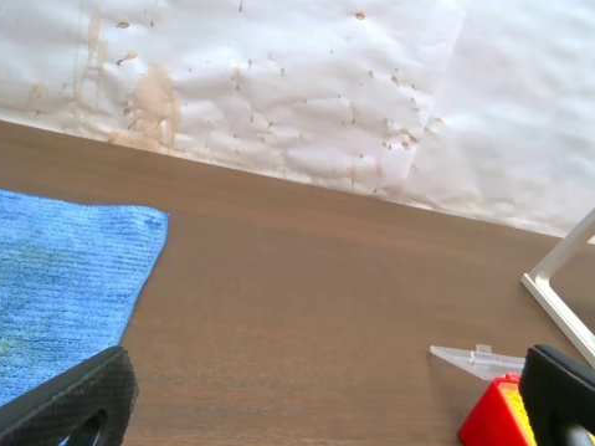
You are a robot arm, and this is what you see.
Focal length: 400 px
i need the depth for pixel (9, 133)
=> Close to 20.8 inches.
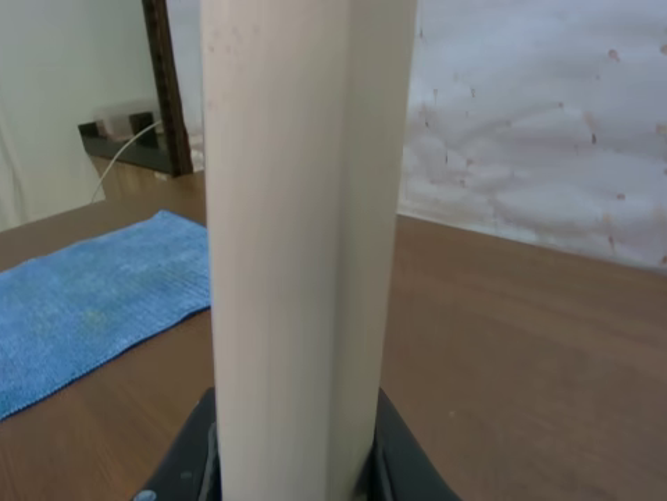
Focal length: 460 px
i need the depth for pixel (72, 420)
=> Close to 12.0 inches.
